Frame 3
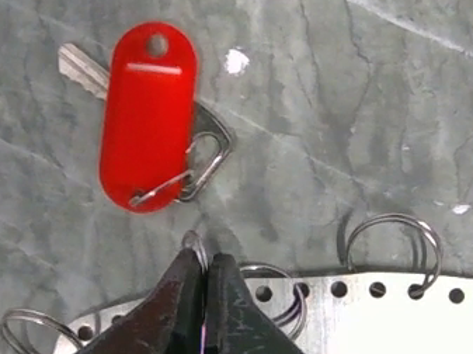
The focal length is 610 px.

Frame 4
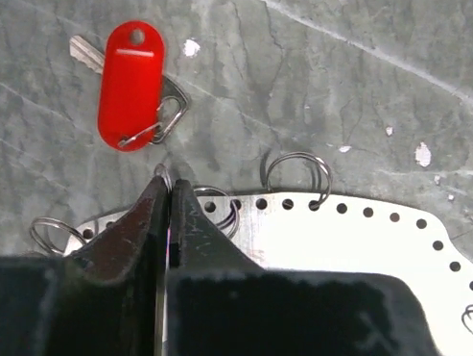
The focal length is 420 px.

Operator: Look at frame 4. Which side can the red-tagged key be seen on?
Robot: left
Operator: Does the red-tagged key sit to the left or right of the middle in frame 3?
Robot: left
